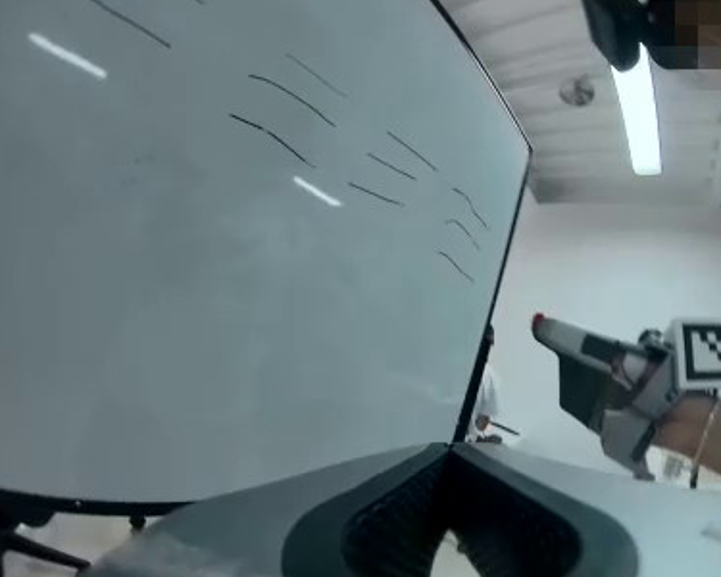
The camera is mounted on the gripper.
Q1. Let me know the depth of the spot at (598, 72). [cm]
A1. Maybe 113.9 centimetres.

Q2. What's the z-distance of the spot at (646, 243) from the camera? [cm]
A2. Approximately 159.9 centimetres.

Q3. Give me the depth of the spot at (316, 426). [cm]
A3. The depth is 40.8 centimetres.

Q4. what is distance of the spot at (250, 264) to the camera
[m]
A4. It's about 0.336 metres away.

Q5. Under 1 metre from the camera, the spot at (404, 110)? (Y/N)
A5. Y

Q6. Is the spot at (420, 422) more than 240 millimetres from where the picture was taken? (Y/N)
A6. Y

